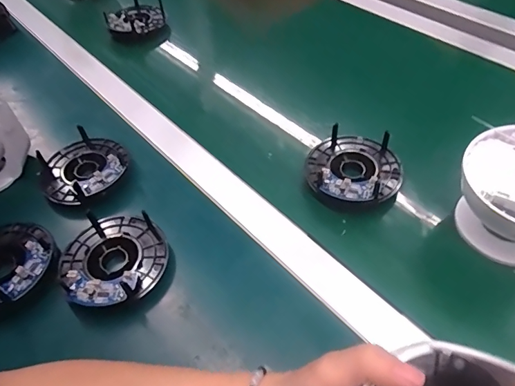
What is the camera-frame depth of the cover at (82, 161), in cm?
48.8
